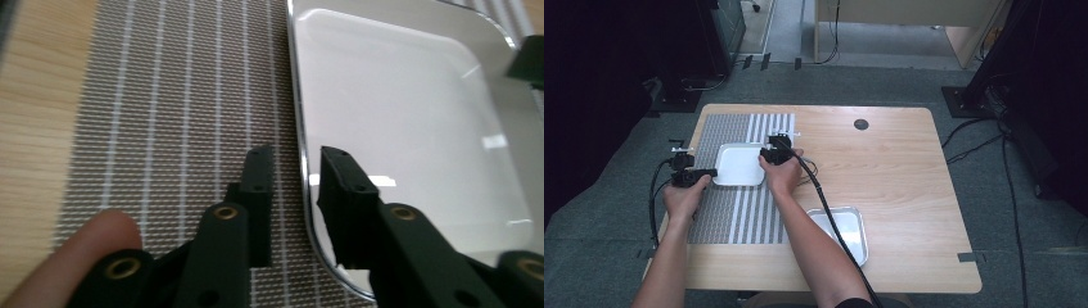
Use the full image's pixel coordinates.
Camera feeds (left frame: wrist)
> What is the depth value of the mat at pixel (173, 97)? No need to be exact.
116 mm
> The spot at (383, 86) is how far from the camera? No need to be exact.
145 mm
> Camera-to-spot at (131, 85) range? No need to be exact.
112 mm
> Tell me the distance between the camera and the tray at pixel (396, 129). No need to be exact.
137 mm
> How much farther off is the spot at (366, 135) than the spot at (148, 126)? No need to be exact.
29 mm
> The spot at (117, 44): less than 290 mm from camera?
yep
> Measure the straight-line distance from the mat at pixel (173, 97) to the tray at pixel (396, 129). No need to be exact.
106 mm
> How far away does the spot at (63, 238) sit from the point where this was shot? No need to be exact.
91 mm
